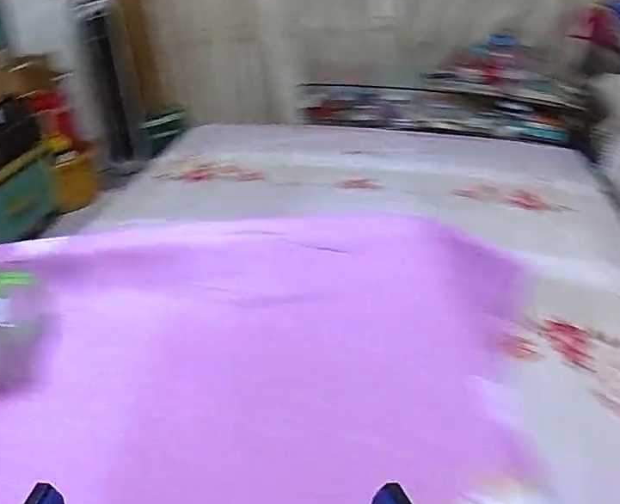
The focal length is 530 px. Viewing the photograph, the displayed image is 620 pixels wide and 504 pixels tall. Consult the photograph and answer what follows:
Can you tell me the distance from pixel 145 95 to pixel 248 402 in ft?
8.61

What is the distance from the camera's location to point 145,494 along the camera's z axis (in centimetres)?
21.3

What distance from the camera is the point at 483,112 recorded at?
88.45 inches

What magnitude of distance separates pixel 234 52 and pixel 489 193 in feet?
5.20

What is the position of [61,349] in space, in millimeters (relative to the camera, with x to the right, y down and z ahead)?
(-154, 58, 300)

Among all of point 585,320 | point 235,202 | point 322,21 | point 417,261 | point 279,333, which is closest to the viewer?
point 279,333

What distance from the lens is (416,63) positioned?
258.4 cm

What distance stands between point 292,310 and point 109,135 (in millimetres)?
2277

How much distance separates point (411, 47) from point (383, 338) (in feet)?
8.41

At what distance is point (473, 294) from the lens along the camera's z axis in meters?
0.34

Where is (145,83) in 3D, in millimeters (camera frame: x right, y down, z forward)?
(-814, -911, 2594)

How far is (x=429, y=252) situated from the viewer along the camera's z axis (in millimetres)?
351

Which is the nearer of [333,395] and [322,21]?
[333,395]

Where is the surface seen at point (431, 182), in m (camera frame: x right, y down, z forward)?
(0.418, -0.246, 1.783)

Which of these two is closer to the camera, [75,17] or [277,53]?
[75,17]

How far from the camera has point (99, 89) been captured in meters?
2.20

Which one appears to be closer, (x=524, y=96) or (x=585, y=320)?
(x=585, y=320)

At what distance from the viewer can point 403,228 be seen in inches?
14.52

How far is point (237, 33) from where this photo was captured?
258.6 cm

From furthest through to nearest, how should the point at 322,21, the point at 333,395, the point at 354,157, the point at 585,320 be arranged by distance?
the point at 322,21 → the point at 354,157 → the point at 585,320 → the point at 333,395

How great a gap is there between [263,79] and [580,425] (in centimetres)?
231.4

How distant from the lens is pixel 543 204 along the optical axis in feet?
5.41

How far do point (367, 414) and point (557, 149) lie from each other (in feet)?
7.23
